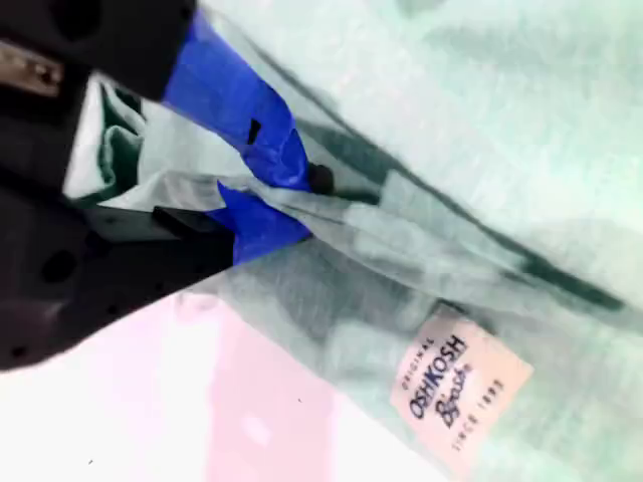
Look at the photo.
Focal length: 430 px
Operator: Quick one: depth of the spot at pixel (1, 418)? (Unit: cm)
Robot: about 23.5 centimeters
